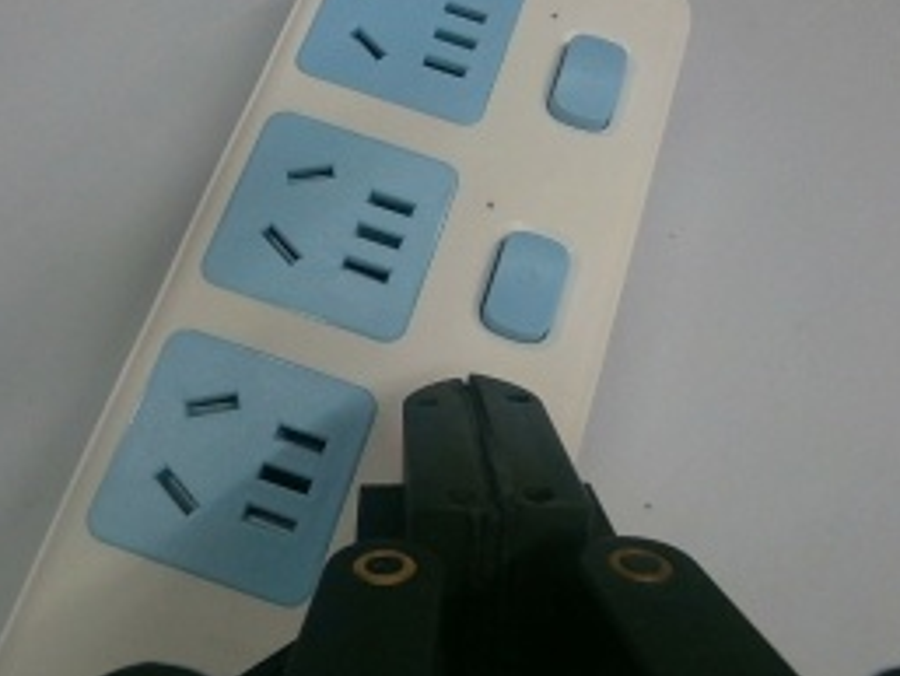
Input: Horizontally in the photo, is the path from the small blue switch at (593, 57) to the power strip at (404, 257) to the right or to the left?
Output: left
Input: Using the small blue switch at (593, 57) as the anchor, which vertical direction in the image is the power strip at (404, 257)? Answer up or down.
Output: down
